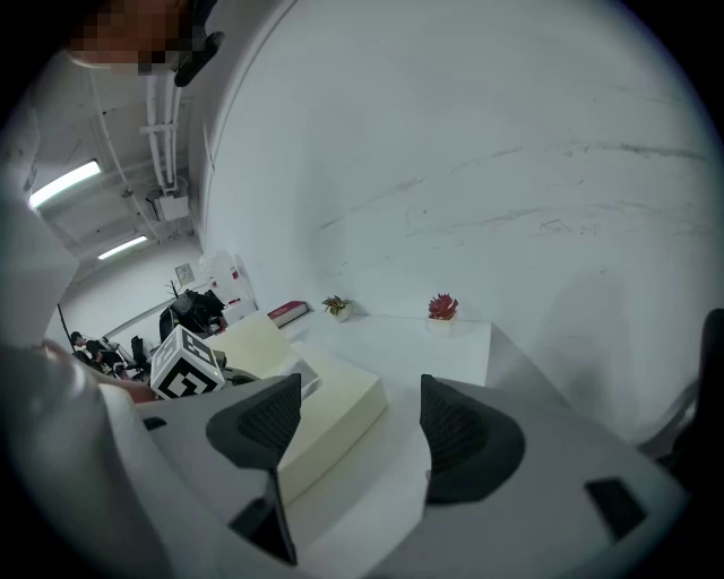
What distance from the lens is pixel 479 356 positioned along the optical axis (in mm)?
243

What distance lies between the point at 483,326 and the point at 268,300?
46.92 inches

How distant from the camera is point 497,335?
0.994ft

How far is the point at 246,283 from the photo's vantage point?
1.303 meters

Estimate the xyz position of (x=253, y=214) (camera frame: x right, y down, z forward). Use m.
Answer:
(-0.581, -0.404, 0.783)

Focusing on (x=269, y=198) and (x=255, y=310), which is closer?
(x=269, y=198)

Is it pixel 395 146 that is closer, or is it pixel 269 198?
pixel 395 146

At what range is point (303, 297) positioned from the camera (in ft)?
2.472

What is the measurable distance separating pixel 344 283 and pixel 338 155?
37.0cm

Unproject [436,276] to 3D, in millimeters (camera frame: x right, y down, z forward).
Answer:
(161, -28, 352)

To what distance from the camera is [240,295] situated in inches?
50.57

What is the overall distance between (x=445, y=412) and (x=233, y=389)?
0.314 feet

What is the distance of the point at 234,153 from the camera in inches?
27.97

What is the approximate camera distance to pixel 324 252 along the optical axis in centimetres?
54.9

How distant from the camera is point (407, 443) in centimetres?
16.1

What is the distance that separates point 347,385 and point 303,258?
1.762 feet

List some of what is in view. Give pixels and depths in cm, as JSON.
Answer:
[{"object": "folder", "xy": [329, 412], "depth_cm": 17.0}]

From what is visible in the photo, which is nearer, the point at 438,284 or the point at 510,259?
the point at 510,259
